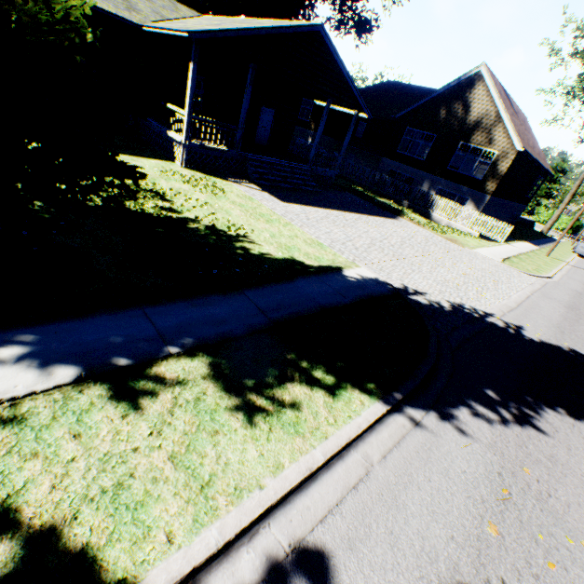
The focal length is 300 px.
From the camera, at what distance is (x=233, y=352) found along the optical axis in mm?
4218

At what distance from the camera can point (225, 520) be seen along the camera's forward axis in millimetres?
2531

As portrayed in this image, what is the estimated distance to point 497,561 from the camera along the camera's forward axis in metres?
3.02

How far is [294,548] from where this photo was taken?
2610 mm

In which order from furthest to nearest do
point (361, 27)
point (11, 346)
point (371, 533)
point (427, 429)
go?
1. point (361, 27)
2. point (427, 429)
3. point (11, 346)
4. point (371, 533)

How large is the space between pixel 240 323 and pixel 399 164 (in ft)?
91.4

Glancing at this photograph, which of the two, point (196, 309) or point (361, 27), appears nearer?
point (196, 309)

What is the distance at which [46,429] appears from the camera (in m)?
2.70

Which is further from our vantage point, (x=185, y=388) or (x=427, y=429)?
(x=427, y=429)

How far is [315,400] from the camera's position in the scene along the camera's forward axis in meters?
3.93

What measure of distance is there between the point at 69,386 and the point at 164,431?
1133mm

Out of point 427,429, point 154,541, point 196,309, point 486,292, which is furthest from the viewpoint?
point 486,292

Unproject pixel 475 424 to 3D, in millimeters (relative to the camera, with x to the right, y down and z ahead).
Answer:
(2826, 2036, 4621)

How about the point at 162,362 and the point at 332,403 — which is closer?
the point at 162,362

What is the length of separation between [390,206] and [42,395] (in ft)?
69.7

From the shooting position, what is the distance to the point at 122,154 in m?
11.8

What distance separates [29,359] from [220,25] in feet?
46.7

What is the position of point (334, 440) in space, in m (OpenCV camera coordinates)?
(0.50, 1.74, 3.51)

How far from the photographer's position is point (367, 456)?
3.59 m

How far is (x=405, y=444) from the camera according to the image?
3905 millimetres

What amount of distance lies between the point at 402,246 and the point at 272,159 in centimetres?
795

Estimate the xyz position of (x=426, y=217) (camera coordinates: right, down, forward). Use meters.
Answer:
(10.75, -5.99, 23.98)

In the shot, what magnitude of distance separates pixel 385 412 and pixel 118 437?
10.6ft
